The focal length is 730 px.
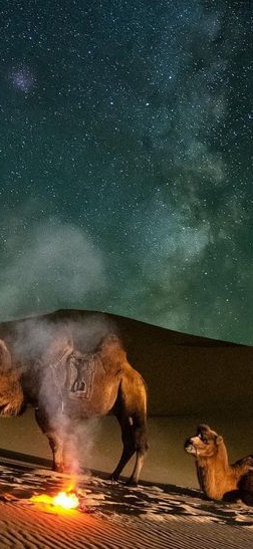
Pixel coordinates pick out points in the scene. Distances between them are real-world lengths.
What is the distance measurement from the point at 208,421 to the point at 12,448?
30.4ft

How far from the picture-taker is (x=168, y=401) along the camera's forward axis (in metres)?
31.2

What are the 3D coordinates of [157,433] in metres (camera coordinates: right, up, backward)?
(0.93, -4.98, -23.66)

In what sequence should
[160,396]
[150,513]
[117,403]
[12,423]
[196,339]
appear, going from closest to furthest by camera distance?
[150,513], [117,403], [12,423], [160,396], [196,339]

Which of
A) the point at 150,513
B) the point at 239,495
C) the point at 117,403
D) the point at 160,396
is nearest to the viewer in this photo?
the point at 150,513

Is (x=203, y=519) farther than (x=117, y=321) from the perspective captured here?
No

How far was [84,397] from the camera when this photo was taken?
1259 cm

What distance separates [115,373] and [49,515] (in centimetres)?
583

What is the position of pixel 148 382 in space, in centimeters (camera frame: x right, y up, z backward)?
(96, -505, -3469)

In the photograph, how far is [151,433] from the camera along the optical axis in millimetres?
23757

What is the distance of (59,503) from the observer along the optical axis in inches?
331

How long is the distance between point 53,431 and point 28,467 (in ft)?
4.66

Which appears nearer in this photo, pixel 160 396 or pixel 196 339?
pixel 160 396

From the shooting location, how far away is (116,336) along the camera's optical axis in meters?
13.6

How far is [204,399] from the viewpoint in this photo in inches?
1215

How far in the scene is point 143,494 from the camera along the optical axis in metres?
11.5

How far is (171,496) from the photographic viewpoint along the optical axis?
11.9 meters

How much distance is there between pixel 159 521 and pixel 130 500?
191 centimetres

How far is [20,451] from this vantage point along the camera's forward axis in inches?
709

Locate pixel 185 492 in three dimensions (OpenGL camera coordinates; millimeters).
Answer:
(983, -3726, -13043)

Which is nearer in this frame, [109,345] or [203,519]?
[203,519]

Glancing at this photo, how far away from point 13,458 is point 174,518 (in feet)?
23.3

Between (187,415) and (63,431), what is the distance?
15560 millimetres
